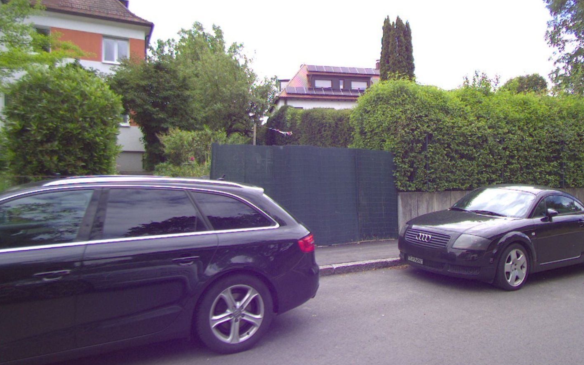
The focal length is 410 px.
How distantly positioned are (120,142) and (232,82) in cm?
1053

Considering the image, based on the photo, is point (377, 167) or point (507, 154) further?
point (507, 154)

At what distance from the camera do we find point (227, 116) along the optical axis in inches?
851

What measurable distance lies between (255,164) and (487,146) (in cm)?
617

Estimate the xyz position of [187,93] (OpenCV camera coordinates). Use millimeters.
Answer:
(-3975, -3262, 15872)

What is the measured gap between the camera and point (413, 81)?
9624 millimetres

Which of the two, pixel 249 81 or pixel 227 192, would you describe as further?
pixel 249 81

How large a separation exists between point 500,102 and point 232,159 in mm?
7563

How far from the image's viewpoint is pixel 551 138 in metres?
10.9

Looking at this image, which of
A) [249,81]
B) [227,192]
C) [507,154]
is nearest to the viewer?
[227,192]

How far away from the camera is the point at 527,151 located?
10456 mm

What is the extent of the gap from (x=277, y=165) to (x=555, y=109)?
9.19 m

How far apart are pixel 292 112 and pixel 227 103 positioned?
4256mm

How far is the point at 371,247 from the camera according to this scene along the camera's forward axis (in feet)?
23.7

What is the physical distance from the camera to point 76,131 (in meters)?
6.70

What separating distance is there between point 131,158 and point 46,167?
1424cm

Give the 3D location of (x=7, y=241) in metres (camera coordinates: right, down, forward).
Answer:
(-2.70, 0.54, 4.10)

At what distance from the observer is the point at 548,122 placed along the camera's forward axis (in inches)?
432

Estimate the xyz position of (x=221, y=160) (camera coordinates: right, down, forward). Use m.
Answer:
(-1.16, -0.36, 6.90)

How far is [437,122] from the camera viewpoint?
9184 millimetres

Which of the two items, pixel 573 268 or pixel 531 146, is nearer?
pixel 573 268

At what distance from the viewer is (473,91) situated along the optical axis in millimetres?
10598

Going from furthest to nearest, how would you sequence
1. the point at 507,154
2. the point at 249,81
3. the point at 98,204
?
1. the point at 249,81
2. the point at 507,154
3. the point at 98,204
